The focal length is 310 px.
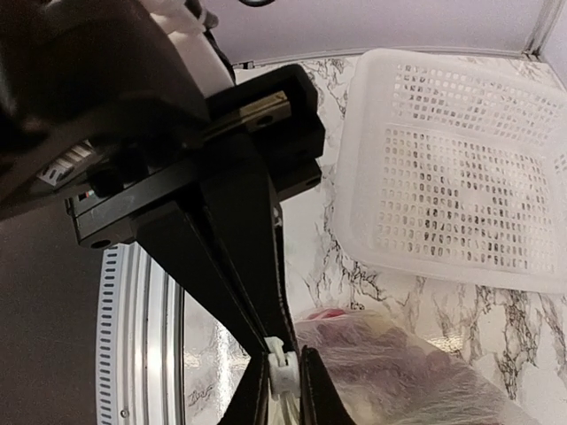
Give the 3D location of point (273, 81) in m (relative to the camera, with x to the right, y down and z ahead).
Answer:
(-0.001, -0.043, 0.096)

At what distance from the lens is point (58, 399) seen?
1.023ft

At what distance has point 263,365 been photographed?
0.085 metres

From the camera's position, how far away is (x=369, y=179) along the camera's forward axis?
36.8cm

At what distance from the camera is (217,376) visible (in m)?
0.307

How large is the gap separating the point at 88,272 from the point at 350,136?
1.310 feet

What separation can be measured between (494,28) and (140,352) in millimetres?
851

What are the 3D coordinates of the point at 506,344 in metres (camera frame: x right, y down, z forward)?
(0.266, 0.156, 0.260)

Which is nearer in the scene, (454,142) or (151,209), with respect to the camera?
(151,209)

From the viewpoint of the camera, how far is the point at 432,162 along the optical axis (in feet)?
1.188

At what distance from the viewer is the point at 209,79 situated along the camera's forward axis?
0.097m

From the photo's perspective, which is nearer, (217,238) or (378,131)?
(217,238)

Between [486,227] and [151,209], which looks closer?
[151,209]

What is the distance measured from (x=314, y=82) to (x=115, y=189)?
0.434 metres

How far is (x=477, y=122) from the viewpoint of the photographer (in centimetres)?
34.7

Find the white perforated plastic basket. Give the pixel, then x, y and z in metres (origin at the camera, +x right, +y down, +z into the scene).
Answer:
(461,159), at (0.249, -0.068, 0.357)

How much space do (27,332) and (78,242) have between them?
48.0 centimetres

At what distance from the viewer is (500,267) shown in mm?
292
